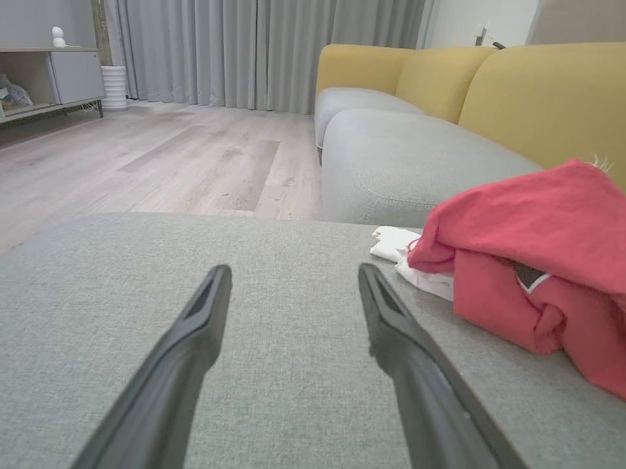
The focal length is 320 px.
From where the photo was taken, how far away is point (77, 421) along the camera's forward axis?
15.2 centimetres

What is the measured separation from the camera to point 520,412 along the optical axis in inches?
7.18

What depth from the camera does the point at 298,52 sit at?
126.46 inches

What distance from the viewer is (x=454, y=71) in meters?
1.59

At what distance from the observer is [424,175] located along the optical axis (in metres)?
0.66

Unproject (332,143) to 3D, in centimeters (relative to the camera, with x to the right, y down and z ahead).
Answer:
(6.9, -32.7, 117.1)

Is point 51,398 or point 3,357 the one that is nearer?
point 51,398

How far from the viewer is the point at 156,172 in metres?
1.49

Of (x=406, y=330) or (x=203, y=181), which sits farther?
(x=203, y=181)

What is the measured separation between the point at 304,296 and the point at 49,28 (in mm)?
3116

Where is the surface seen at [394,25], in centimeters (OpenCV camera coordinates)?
(77.3, -200.2, 313.8)

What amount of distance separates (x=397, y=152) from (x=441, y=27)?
2.45 metres

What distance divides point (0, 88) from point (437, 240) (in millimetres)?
2585

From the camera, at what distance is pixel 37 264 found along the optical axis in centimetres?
28.2

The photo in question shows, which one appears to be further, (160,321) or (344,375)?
(160,321)

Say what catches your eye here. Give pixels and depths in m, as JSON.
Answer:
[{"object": "garment", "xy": [561, 273], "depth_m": 0.189}]

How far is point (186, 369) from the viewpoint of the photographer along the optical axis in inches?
2.61

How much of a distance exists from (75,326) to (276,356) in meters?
0.15
